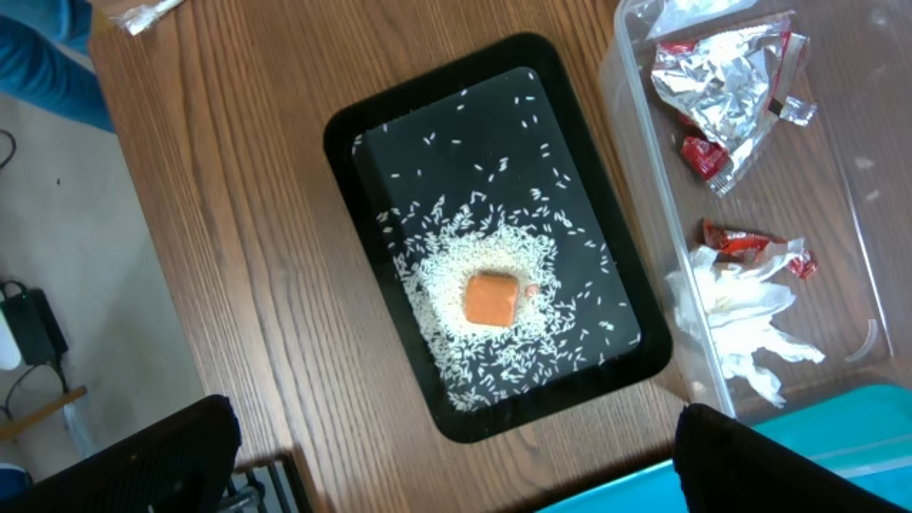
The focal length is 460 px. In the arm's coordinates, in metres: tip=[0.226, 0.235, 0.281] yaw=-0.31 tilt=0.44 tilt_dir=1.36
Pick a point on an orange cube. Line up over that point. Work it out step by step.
Orange cube: pixel (492, 291)
Spot straight below the gripper: (471, 296)
Gap right in the picture: about 0.016 m
Gap up in the picture: about 0.004 m
Picture right, in the arm's axes = (cos(yaw), sin(yaw)) = (cos(-0.31), sin(-0.31)) = (0.952, -0.305)
Picture up, in the arm's axes = (-sin(yaw), cos(yaw)) = (0.305, 0.952)
Move = gap right * picture right + gap up * picture up = 0.016 * (0.952, -0.305) + 0.004 * (0.305, 0.952) = (0.016, -0.001) m
New position = tip + move = (0.226, 0.235) + (0.016, -0.001) = (0.242, 0.234) m
Length of the move = sqrt(0.016^2 + (-0.001)^2) = 0.016 m
Lined up before moving (within 0.02 m)? 0.016 < 0.02, so yes
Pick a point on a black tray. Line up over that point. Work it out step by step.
Black tray: pixel (523, 50)
Spot straight below the gripper: (471, 296)
Gap right in the picture: about 0.040 m
Gap up in the picture: about 0.194 m
Picture right, in the arm's axes = (cos(yaw), sin(yaw)) = (cos(-0.31), sin(-0.31)) = (0.952, -0.305)
Picture up, in the arm's axes = (-sin(yaw), cos(yaw)) = (0.305, 0.952)
Move = gap right * picture right + gap up * picture up = 0.040 * (0.952, -0.305) + 0.194 * (0.305, 0.952) = (0.097, 0.172) m
New position = tip + move = (0.226, 0.235) + (0.097, 0.172) = (0.323, 0.407) m
Length of the move = sqrt(0.097^2 + 0.172^2) = 0.197 m
Lined up before moving (within 0.02 m)? 0.197 >= 0.02, so no
